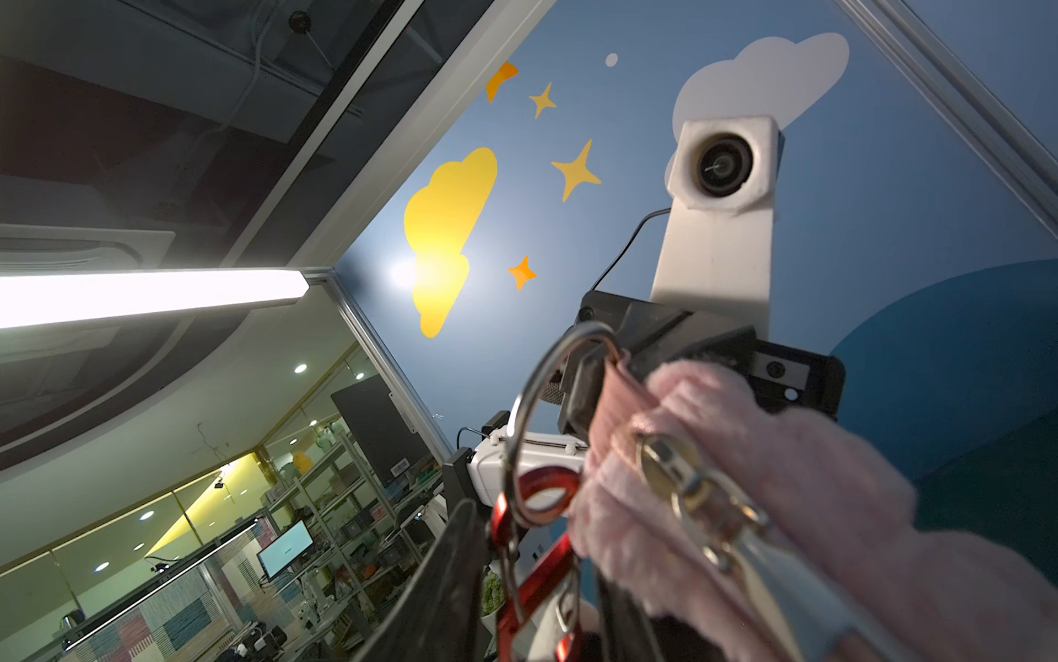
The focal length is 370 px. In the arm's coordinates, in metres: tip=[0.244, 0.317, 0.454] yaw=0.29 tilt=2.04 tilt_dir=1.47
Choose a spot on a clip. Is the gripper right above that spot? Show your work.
Clip: at (545, 476)
Going straight down, the gripper lands at: (532, 521)
Gap right in the image ≈ 0.007 m
Gap up in the image ≈ 0.004 m
Image right, in the arm's axes = (cos(yaw), sin(yaw)) = (cos(0.29), sin(0.29)) = (0.958, 0.286)
Image up, in the arm's axes = (-sin(yaw), cos(yaw)) = (-0.286, 0.958)
Move = gap right × image right + gap up × image up = 0.007 × (0.958, 0.286) + 0.004 × (-0.286, 0.958) = (0.006, 0.006) m
Target = tip + move = (0.244, 0.317) + (0.006, 0.006) = (0.250, 0.323) m
Length of the move = √(0.006² + 0.006²) = 0.008 m
Lined up (within 0.02 m)? 0.008 < 0.02, so yes
